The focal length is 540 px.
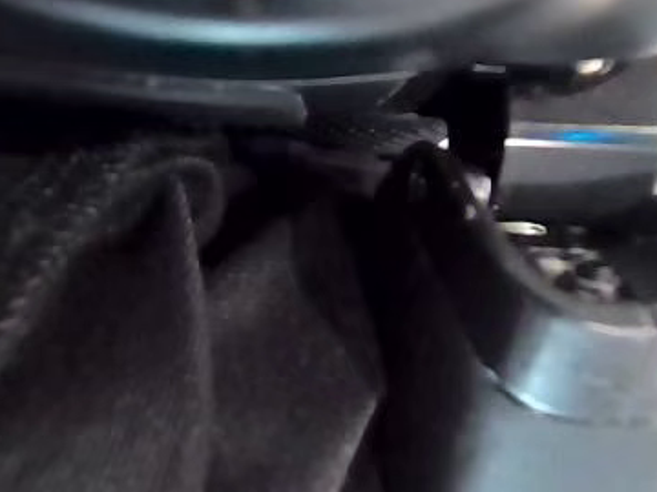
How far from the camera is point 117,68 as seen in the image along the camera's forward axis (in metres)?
0.057

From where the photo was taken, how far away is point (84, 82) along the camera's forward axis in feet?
0.189

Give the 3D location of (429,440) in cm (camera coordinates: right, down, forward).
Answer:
(1.1, 2.2, 6.4)

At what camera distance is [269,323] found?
66 mm

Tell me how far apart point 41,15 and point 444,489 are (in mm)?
67

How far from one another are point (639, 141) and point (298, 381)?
0.151ft

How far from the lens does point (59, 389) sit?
0.154 ft

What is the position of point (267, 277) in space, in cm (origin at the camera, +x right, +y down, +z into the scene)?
(-0.8, 0.4, 6.9)

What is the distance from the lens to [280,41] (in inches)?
2.16

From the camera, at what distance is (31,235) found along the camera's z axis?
5.2 centimetres

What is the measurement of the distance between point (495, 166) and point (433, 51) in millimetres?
16

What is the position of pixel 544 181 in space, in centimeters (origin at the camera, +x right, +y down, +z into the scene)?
(2.5, -0.7, 6.7)

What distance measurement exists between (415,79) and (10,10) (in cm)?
4.3

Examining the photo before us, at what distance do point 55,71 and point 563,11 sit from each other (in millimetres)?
52

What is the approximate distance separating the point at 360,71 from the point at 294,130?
0.015 metres

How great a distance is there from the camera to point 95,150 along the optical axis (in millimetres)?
63

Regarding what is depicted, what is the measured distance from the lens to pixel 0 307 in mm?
47

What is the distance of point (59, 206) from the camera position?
0.182 ft
